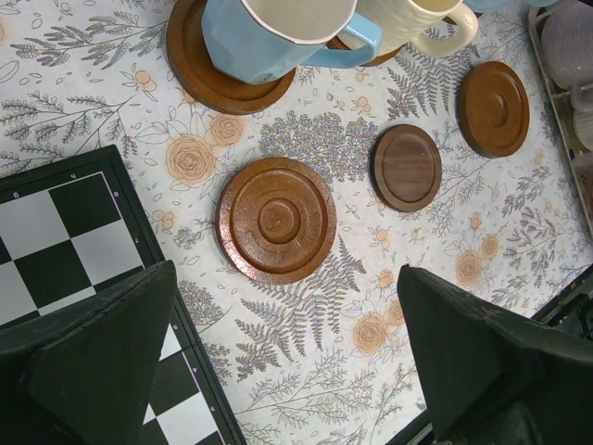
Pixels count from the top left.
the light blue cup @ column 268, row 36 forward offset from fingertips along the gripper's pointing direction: 148 mm
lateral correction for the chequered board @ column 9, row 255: left by 181 mm
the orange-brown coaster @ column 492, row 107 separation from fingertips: 415 mm
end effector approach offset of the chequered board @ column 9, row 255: 67 mm
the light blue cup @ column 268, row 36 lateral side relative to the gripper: left
